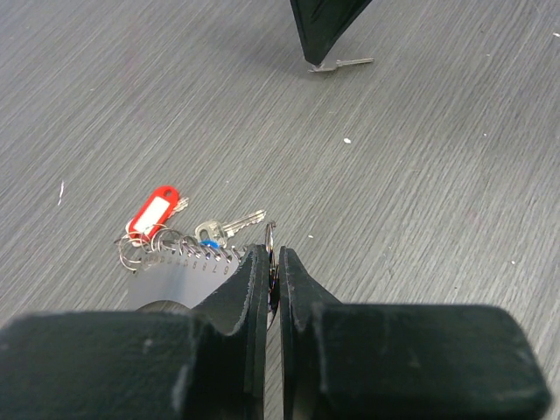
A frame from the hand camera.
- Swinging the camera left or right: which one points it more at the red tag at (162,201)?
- Left
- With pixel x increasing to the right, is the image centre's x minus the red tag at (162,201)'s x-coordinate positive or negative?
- Positive
